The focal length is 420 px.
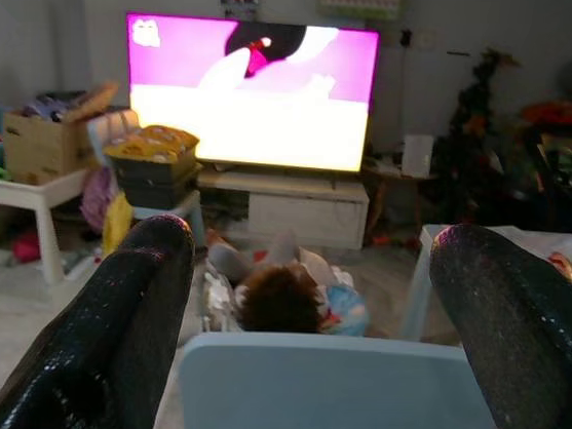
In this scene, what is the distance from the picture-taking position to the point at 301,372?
1.558 ft

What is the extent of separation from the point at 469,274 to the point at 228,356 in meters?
0.427

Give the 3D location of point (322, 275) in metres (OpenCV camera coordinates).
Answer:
(0.114, 0.187, 1.302)

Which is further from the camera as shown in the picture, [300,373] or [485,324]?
[300,373]

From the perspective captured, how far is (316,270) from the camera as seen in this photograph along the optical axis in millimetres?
1341

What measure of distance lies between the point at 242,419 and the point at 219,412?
29 mm

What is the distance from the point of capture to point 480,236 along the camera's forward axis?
87 mm

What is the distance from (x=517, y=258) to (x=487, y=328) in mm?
15

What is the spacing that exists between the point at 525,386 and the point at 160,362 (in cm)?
6.1

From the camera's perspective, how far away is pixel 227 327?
1.096m

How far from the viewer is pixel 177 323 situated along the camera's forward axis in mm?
89

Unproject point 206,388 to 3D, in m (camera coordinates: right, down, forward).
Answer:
(-0.090, 0.197, 0.481)

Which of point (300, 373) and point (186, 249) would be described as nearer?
point (186, 249)

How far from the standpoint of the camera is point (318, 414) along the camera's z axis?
1.600 feet

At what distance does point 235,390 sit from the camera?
18.95 inches

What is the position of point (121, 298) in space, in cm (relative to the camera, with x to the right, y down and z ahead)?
(-2.6, 1.3, 6.6)

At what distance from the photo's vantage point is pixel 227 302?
112.4cm

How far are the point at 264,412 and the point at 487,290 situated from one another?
46.6 centimetres

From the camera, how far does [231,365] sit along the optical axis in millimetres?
474

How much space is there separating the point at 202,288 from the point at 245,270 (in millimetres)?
433
